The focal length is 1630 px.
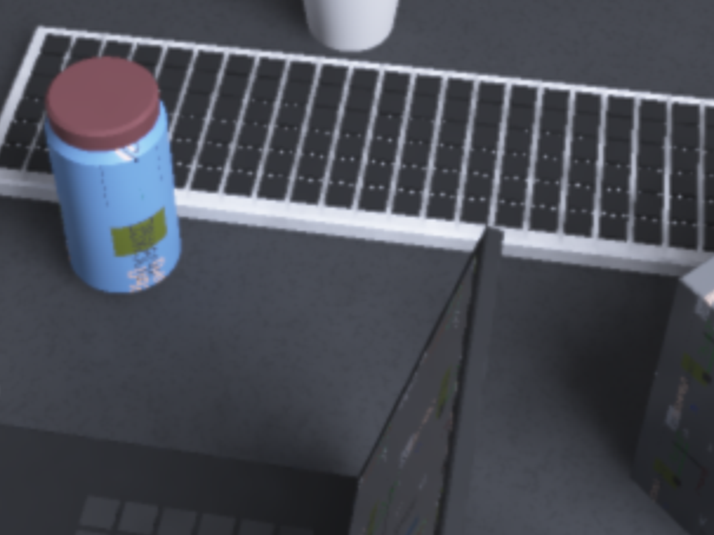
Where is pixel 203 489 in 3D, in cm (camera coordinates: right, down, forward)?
(-7.4, 10.7, 79.4)

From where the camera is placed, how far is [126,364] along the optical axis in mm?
855

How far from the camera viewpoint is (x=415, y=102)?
956 mm

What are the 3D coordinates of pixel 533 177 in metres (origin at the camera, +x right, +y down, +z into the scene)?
(0.100, -0.051, 0.922)

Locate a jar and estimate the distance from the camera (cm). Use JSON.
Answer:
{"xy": [114, 173], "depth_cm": 80.6}

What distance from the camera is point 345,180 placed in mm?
917

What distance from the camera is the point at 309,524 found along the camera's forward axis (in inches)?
30.80

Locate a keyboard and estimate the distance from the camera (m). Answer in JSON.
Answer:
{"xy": [413, 154], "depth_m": 0.930}

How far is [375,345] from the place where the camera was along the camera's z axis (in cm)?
86.5

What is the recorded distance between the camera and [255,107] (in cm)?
95.3

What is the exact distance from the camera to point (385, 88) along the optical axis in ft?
3.16

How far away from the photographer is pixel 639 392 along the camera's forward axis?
0.85 metres
